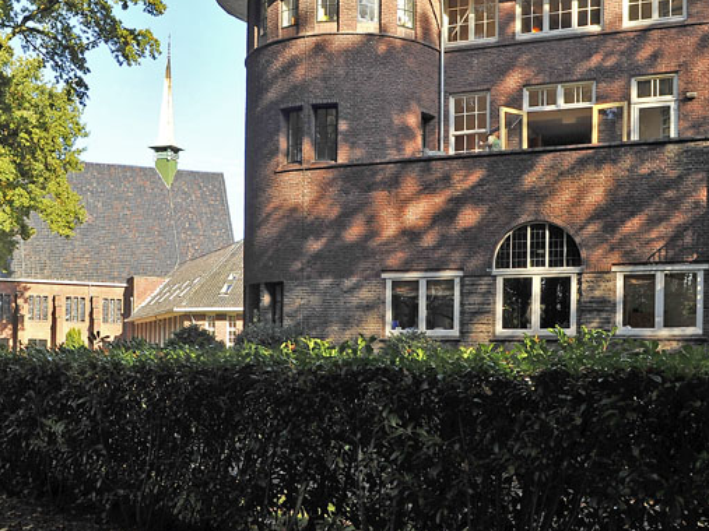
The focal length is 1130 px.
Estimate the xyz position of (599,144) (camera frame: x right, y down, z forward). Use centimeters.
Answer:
(520, -258, 2421)

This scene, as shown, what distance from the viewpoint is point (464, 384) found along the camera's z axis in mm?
7833

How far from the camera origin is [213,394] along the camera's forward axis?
31.8 feet

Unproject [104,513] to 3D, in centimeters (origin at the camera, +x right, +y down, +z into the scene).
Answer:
(-247, 244, 1115)

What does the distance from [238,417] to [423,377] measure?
6.66 ft

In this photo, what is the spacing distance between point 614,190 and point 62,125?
14.4m

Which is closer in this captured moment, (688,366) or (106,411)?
(688,366)

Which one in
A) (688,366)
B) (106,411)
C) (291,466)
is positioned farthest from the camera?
(106,411)

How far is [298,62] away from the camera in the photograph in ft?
92.2

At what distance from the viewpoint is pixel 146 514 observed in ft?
34.7

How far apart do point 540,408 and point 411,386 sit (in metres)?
1.03

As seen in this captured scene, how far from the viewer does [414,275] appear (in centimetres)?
2626

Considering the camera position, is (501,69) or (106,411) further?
(501,69)

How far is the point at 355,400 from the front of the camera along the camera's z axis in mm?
8495

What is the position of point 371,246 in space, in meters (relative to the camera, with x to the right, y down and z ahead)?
(0.39, -0.45, 26.68)

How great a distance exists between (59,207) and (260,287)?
14384 millimetres

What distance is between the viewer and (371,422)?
838cm

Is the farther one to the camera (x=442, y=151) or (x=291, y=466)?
(x=442, y=151)

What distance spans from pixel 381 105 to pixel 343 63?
1407mm

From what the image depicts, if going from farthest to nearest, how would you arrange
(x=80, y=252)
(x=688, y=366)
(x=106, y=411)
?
(x=80, y=252) > (x=106, y=411) > (x=688, y=366)

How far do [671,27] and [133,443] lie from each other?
70.0 feet

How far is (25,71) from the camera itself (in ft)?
120

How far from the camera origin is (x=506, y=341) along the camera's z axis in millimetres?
24920
